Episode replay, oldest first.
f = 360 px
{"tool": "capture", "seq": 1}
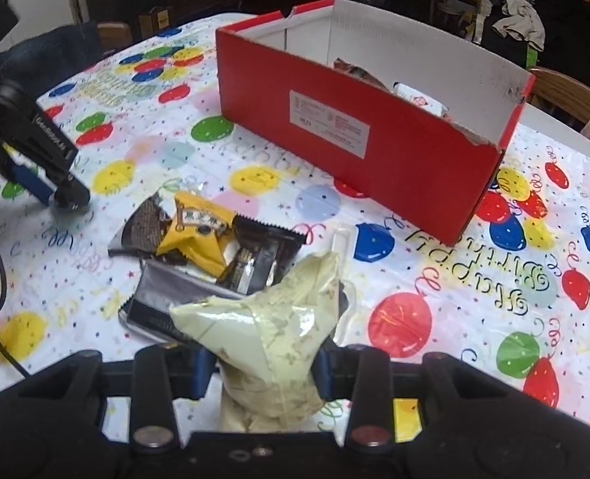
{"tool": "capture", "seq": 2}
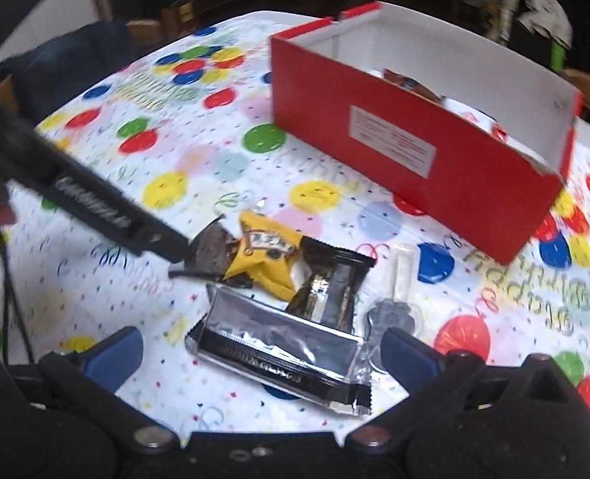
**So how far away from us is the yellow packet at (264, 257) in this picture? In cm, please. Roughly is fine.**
Roughly 25 cm

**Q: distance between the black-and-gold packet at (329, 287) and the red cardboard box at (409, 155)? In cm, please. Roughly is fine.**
Roughly 13 cm

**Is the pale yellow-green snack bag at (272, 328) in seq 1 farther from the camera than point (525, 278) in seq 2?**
No

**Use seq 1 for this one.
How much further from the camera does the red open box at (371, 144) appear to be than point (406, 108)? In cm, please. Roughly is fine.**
Roughly 5 cm

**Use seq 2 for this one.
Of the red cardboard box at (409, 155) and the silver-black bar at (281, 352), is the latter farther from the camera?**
No

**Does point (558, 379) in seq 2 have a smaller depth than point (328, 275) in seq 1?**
Yes

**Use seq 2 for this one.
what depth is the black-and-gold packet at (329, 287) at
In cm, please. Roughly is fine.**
Roughly 24 cm

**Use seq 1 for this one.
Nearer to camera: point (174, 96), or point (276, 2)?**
Point (174, 96)

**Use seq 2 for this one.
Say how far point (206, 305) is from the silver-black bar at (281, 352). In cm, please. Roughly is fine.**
Roughly 7 cm

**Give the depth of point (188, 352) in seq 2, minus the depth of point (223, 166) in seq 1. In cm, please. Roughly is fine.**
-10 cm

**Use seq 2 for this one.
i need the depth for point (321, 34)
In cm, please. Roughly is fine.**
Roughly 35 cm

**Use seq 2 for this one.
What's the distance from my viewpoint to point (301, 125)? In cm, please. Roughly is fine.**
Roughly 36 cm

